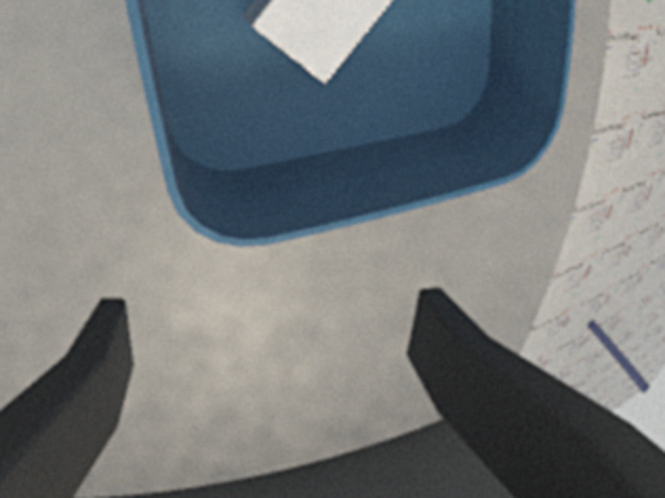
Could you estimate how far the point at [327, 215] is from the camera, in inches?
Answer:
8.5 inches
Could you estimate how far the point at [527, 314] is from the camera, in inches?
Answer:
18.8 inches
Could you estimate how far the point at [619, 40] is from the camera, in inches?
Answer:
53.8 inches
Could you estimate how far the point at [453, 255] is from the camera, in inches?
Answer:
14.4 inches
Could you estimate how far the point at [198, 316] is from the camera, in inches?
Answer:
12.3 inches
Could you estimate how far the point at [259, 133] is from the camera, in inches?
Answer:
9.5 inches
